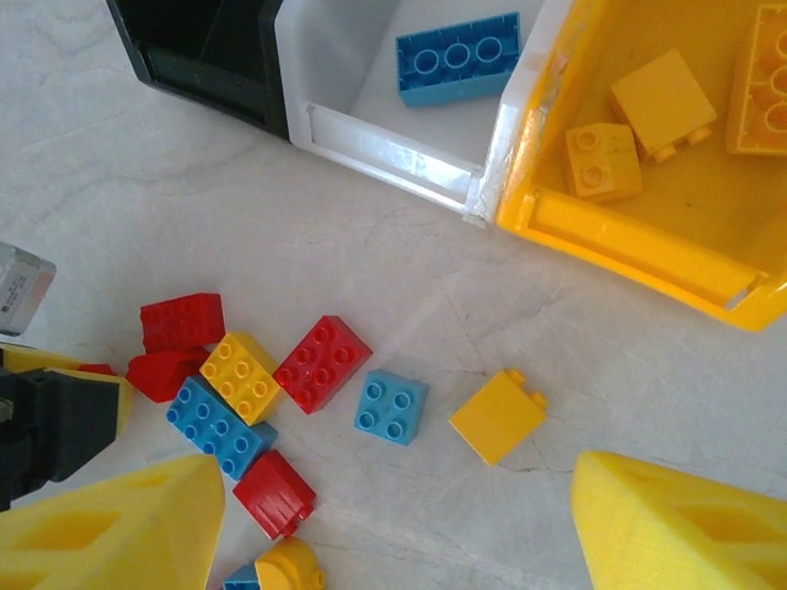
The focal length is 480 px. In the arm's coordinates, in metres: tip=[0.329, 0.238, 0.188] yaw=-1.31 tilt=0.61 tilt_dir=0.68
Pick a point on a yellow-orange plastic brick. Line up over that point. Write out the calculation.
Yellow-orange plastic brick: pixel (501, 414)
Going straight down, the gripper lands at: (481, 393)
Gap right in the image ≈ 0.009 m
Gap up in the image ≈ -0.011 m
Image right, in the arm's axes = (cos(yaw), sin(yaw)) = (cos(-1.31), sin(-1.31)) = (0.258, -0.966)
Image up, in the arm's axes = (-sin(yaw), cos(yaw)) = (0.966, 0.258)
Move = gap right × image right + gap up × image up = 0.009 × (0.258, -0.966) + (-0.011) × (0.966, 0.258) = (-0.008, -0.012) m
Target = tip + move = (0.329, 0.238) + (-0.008, -0.012) = (0.321, 0.226) m
Length of the move = √((-0.008)² + (-0.012)²) = 0.014 m
Lined up before the move (within 0.02 m)? 0.014 < 0.02, so yes
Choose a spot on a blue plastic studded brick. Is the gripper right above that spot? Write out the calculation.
Blue plastic studded brick: pixel (460, 62)
Going straight down, the gripper lands at: (481, 393)
Gap right in the image ≈ -0.005 m
Gap up in the image ≈ 0.174 m
Image right, in the arm's axes = (cos(yaw), sin(yaw)) = (cos(-1.31), sin(-1.31)) = (0.258, -0.966)
Image up, in the arm's axes = (-sin(yaw), cos(yaw)) = (0.966, 0.258)
Move = gap right × image right + gap up × image up = -0.005 × (0.258, -0.966) + 0.174 × (0.966, 0.258) = (0.167, 0.050) m
Target = tip + move = (0.329, 0.238) + (0.167, 0.050) = (0.496, 0.288) m
Length of the move = √(0.167² + 0.050²) = 0.174 m
Lined up (within 0.02 m)? 0.174 ≥ 0.02, so no
